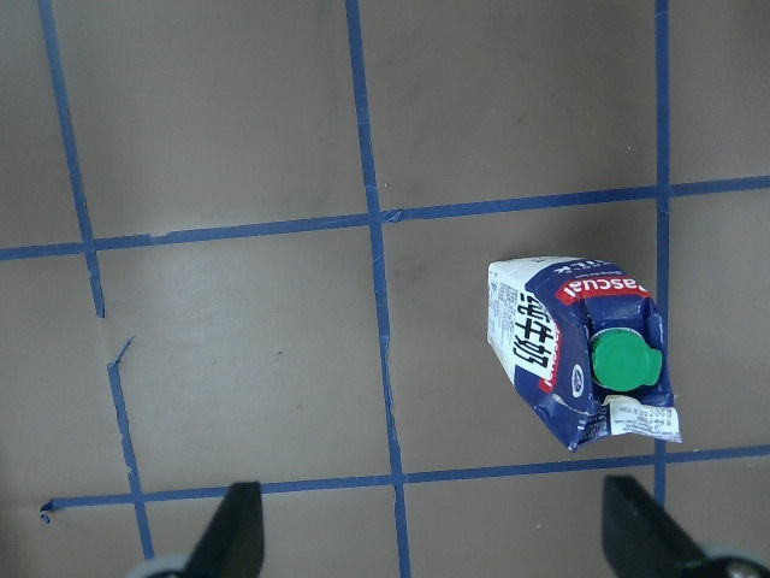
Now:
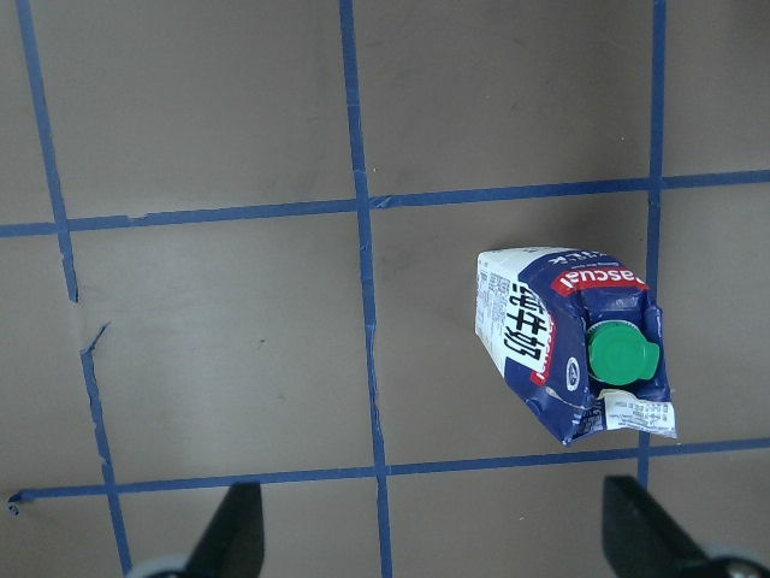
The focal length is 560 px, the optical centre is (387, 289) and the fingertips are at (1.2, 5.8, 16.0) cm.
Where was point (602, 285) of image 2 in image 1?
[604, 294]
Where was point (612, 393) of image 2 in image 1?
[617, 399]
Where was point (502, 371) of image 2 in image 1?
[512, 379]
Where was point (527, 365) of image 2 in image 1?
[535, 373]
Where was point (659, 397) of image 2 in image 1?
[663, 403]
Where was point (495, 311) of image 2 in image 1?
[504, 320]
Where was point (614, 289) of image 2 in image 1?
[616, 297]
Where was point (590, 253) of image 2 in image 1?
[594, 262]
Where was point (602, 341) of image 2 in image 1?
[605, 348]
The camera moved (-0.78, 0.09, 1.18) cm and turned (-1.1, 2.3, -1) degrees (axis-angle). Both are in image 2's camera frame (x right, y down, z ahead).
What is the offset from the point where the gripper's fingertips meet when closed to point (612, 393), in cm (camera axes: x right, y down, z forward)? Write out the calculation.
In image 1: (617, 399)
Lens distortion: small
Without the rotation = (617, 399) rotated by (1.1, -2.3, 1) degrees = (589, 390)
Shift in x = 589 - 612 = -23 px
Pixels from centre = 589 - 387 = 202 px
Depth = (focal length * move right - pixels from centre * move ahead) / shift = (560 * (-0.78) - 202 * 1.18) / (-23) = (-436.8 - 238.36) / (-23) = -675.16 / (-23) = 29.4 cm
Right of the camera = (x - centre x) * depth / focal length = (612 - 387) * 29.4 / 560 = 11.8 cm
Down from the camera = (y - centre y) * depth / focal length = (393 - 289) * 29.4 / 560 = 5.5 cm
From the fingertips = (right, down, depth) - fingertips = (11.8, 5.5, 29.4) - (1.2, 5.8, 16.0) = (10.6, -0.3, 13.4) cm
Between the fingers? no
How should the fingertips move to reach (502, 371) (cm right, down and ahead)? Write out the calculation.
In image 1: (512, 379)
Lens distortion: small
Without the rotation = (512, 379) rotated by (1.1, -2.3, 1) degrees = (487, 369)
Shift in x = 487 - 502 = -15 px
Pixels from centre = 487 - 387 = 100 px
Depth = (focal length * move right - pixels from centre * move ahead) / shift = (560 * (-0.78) - 100 * 1.18) / (-15) = (-436.8 - 118) / (-15) = -554.8 / (-15) = 37.0 cm
Right of the camera = (x - centre x) * depth / focal length = (502 - 387) * 37.0 / 560 = 7.6 cm
Down from the camera = (y - centre y) * depth / focal length = (371 - 289) * 37.0 / 560 = 5.4 cm
From the fingertips = (right, down, depth) - fingertips = (7.6, 5.4, 37.0) - (1.2, 5.8, 16.0) = (6.4, -0.4, 21.0) cm
Between the fingers? no
